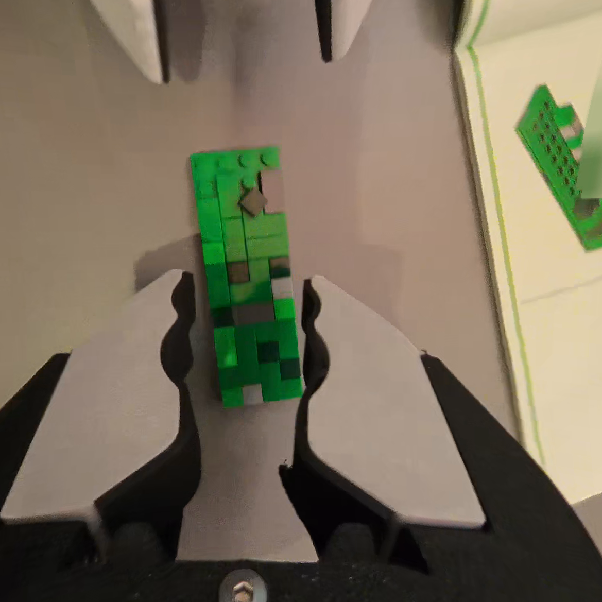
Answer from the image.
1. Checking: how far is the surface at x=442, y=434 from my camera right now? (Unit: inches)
Approximately 3.1 in.
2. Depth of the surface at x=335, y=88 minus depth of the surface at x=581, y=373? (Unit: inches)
Approximately -1.6 in.
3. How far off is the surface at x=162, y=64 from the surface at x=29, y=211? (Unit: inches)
Approximately 3.0 in.
